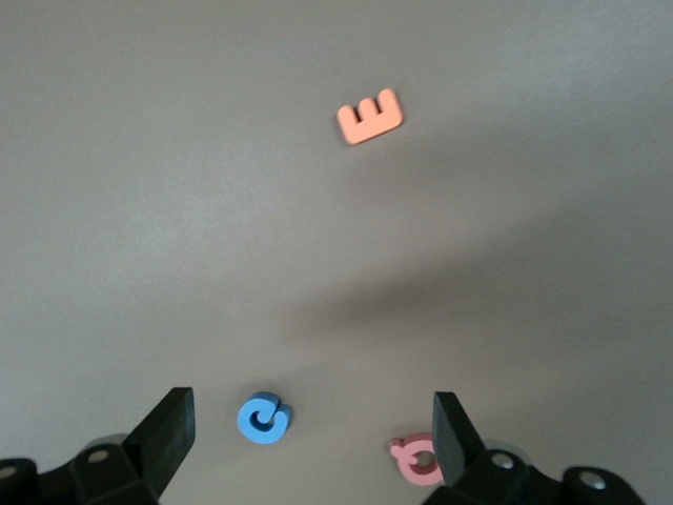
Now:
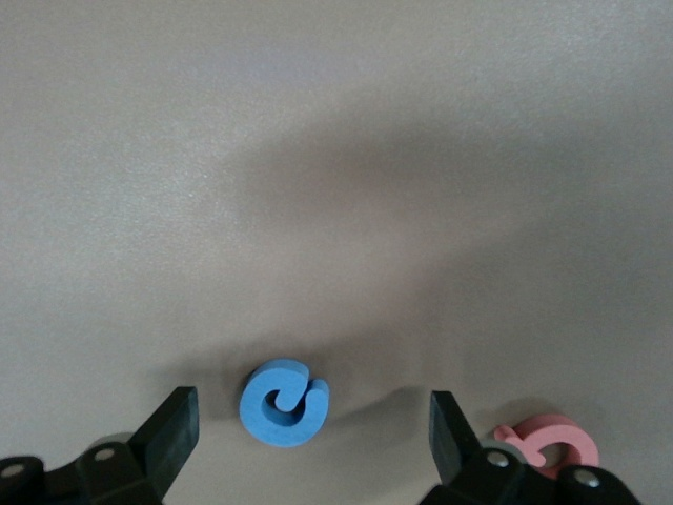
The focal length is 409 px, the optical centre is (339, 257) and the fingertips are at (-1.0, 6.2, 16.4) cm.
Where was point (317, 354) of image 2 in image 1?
[283, 386]
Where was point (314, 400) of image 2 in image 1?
[280, 417]
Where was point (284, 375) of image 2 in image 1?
[262, 402]
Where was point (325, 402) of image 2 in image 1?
[286, 419]
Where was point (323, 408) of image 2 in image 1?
[285, 422]
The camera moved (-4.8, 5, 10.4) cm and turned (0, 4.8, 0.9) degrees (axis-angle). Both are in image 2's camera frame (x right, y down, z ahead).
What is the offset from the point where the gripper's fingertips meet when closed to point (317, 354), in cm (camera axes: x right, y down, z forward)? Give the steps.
Same point in image 1: (283, 386)
Lens distortion: small
Without the rotation = (283, 386) rotated by (0, -4.8, -0.9) degrees = (250, 389)
Disparity in x = 250 - 317 = -67 px
Pixels from centre = 250 - 339 = -89 px
Depth = (focal length * move right - pixels from centre * move ahead) / disparity = (409 * (-4.8) - (-89) * 10.4) / (-67) = (-1963.2 - (-925.6)) / (-67) = -1037.6 / (-67) = 15.5 cm
Right of the camera = (x - centre x) * depth / focal length = (317 - 339) * 15.5 / 409 = -0.8 cm
Down from the camera = (y - centre y) * depth / focal length = (354 - 257) * 15.5 / 409 = 3.7 cm
Offset = (right, down, depth) - fingertips = (-0.8, 3.7, 15.5) - (-1.0, 6.2, 16.4) = (0.2, -2.5, -0.9) cm
Between the fingers? no
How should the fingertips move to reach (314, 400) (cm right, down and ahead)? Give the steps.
Same point in image 1: (280, 417)
Lens distortion: small
Without the rotation = (280, 417) rotated by (0, -4.8, -0.9) degrees = (247, 421)
Disparity in x = 247 - 314 = -67 px
Pixels from centre = 247 - 339 = -92 px
Depth = (focal length * move right - pixels from centre * move ahead) / disparity = (409 * (-4.8) - (-92) * 10.4) / (-67) = (-1963.2 - (-956.8)) / (-67) = -1006.4 / (-67) = 15.0 cm
Right of the camera = (x - centre x) * depth / focal length = (314 - 339) * 15.0 / 409 = -0.9 cm
Down from the camera = (y - centre y) * depth / focal length = (400 - 257) * 15.0 / 409 = 5.2 cm
Offset = (right, down, depth) - fingertips = (-0.9, 5.2, 15.0) - (-1.0, 6.2, 16.4) = (0.1, -1.0, -1.4) cm
Between the fingers? maybe
